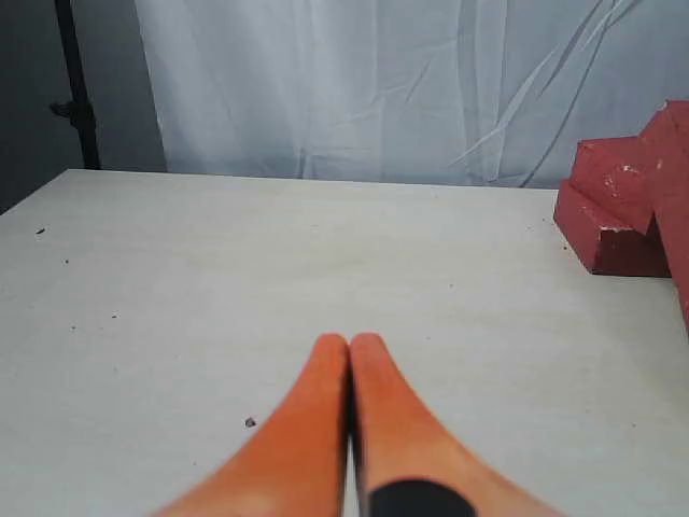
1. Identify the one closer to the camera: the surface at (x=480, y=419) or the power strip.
I can't see the power strip here.
2. Locate a dark stand pole with one point.
(x=76, y=87)
3. Of the two, the surface at (x=176, y=250) and the surface at (x=558, y=182), which one is farther back?
It's the surface at (x=558, y=182).
4. Tell me if the surface at (x=289, y=211) is nearer to the camera than 1 metre. Answer yes or no.
yes
